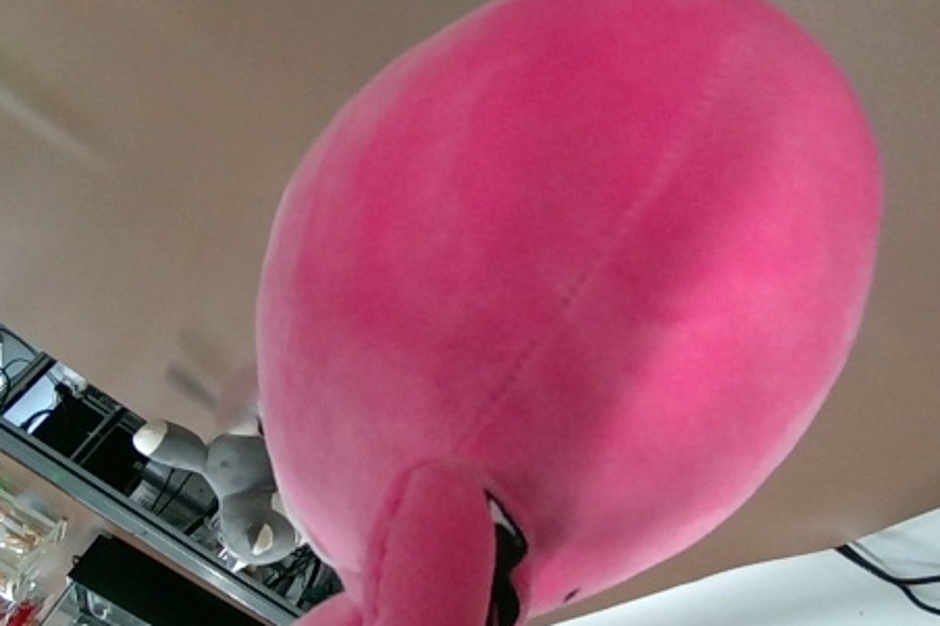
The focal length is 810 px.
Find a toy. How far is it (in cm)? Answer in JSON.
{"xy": [572, 252], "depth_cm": 17.4}
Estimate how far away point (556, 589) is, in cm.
17.5
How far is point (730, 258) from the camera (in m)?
0.180
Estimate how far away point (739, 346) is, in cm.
18.0
